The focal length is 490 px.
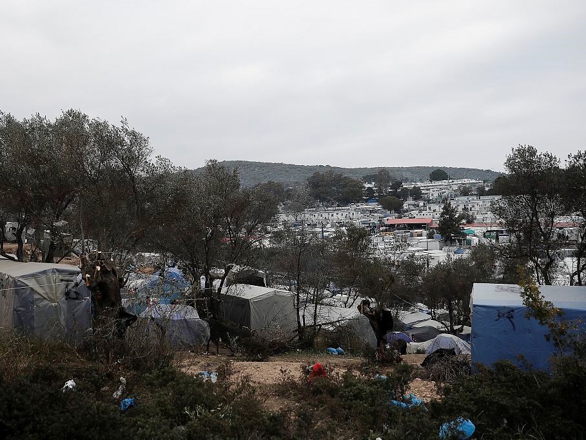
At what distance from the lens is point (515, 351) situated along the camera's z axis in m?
9.12

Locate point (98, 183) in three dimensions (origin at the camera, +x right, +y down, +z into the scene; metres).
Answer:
(-5.63, -1.05, 13.95)

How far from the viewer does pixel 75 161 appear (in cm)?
1350

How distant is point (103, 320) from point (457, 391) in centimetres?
564

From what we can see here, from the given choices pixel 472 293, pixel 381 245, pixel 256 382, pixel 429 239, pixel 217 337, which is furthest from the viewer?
pixel 429 239

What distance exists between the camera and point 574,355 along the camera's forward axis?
766cm

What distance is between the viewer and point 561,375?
6728 mm

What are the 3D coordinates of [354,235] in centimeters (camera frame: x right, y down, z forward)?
(285, 70, 2309)

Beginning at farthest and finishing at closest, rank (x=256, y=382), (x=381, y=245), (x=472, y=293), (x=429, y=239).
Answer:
(x=429, y=239), (x=381, y=245), (x=472, y=293), (x=256, y=382)

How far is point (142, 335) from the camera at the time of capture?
7.97m

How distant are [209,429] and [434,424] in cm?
265

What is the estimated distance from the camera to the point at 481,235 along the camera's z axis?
62479 mm

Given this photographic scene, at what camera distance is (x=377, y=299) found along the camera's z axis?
1776 centimetres

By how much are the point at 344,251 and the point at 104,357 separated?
1543 cm

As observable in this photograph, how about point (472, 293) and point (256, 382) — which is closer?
point (256, 382)

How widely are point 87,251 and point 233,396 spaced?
4.74 meters

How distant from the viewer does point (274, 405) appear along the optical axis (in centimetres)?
730

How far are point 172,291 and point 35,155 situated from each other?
26.2 feet

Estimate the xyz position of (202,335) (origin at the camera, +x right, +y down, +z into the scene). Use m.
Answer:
(-2.48, 3.16, 13.40)

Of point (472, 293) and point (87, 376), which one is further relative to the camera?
point (472, 293)

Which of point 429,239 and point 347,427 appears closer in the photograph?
point 347,427

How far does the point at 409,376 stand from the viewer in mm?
7861

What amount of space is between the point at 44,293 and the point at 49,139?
6462 millimetres
